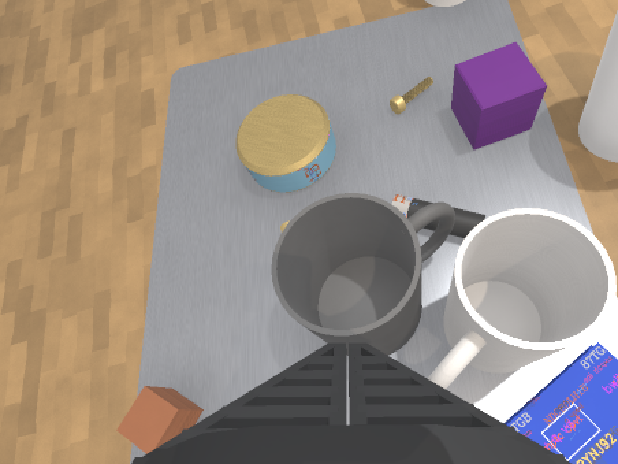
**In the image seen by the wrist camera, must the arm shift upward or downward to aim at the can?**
The answer is up.

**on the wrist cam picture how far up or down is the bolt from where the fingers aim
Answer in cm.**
Approximately 6.8 cm up.

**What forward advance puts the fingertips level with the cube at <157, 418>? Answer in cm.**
I'd say 10.9 cm.

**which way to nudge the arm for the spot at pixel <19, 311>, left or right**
For the spot at pixel <19, 311>, it's left.

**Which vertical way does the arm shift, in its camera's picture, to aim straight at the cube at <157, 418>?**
Down, in the camera frame.

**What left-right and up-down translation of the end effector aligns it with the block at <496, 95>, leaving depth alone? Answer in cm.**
It needs 11.1 cm right and 6.8 cm up.

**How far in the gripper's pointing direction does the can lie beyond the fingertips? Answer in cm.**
The can is 24.6 cm ahead.

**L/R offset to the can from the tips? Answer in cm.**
Probably 5.0 cm left.

